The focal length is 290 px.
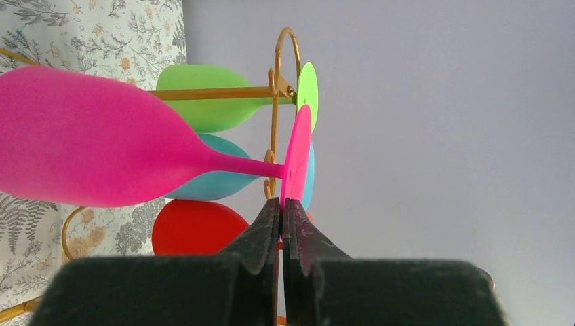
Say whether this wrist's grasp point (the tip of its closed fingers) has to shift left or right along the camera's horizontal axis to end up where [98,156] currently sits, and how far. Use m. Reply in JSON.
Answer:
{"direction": "left", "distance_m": 0.094}

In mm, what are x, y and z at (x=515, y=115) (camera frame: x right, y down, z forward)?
(491, -110, 624)

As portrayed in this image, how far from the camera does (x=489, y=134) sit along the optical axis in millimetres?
642

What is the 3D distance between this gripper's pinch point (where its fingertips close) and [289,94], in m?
0.139

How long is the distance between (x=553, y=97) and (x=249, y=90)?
68.4 centimetres

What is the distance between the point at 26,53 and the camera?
35.0 cm

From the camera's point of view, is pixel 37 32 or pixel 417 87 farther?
pixel 417 87

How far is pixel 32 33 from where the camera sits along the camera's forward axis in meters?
0.356

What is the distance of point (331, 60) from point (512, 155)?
1.496ft

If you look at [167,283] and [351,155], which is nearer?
[167,283]

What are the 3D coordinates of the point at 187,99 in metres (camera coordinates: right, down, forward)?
(-0.100, -0.066, 0.286)

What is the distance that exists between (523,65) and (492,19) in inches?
4.58

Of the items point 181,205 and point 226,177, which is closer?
point 226,177

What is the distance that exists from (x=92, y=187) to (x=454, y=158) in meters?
0.709

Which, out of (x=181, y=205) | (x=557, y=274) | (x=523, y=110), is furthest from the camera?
(x=557, y=274)

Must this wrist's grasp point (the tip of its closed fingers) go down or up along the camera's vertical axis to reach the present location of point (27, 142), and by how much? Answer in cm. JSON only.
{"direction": "up", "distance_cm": 3.0}

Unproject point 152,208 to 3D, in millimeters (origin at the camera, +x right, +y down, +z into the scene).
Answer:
(-281, 86, 598)

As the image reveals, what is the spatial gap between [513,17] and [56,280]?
800 mm

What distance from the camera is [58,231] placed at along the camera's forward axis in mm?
399

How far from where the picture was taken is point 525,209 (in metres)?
0.663

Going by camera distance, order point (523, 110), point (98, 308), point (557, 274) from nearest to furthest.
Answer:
point (98, 308) < point (523, 110) < point (557, 274)

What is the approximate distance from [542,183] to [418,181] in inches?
10.24

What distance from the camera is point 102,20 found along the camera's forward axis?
455 millimetres

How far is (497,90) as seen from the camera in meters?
0.620

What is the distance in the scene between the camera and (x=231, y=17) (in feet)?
2.251

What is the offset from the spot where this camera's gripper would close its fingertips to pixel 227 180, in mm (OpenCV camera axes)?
(-65, -3, 168)

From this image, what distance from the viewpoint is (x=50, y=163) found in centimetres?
14.3
